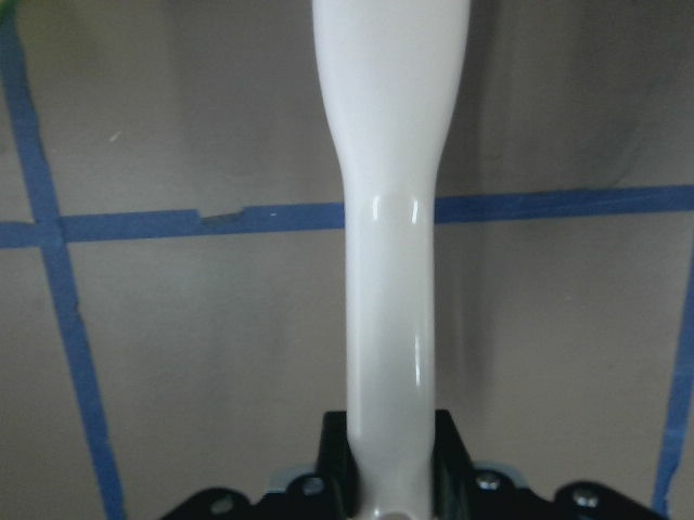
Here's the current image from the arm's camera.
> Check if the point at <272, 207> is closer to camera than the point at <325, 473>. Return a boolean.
false
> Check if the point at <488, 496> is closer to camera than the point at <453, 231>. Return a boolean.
true
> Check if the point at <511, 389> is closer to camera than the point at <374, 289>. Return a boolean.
false
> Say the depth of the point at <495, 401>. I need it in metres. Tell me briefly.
It's 0.213 meters away.
